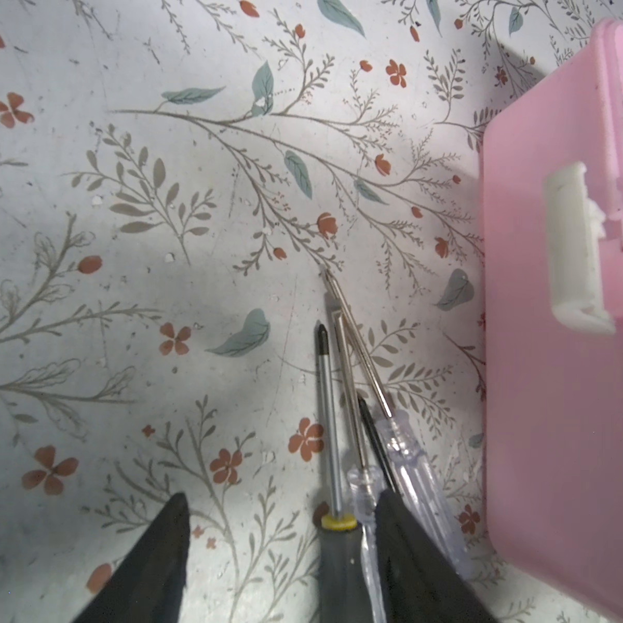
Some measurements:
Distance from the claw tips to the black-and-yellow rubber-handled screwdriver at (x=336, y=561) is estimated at two inches.
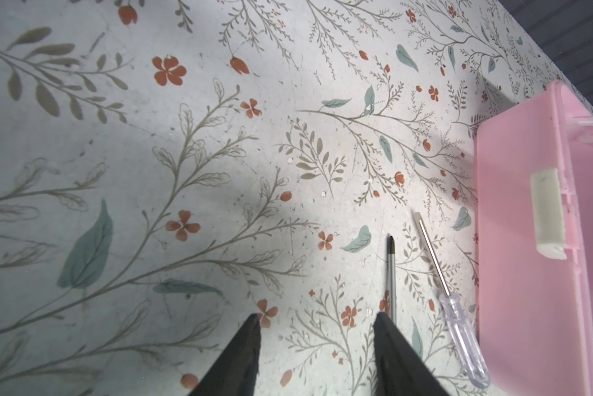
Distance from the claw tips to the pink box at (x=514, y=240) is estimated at eight inches.
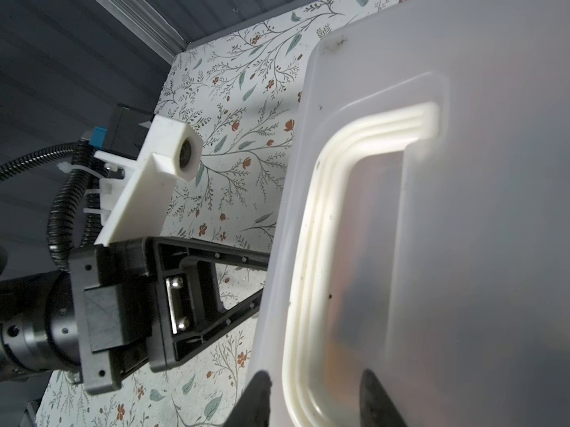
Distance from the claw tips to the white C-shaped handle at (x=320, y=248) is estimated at two inches.
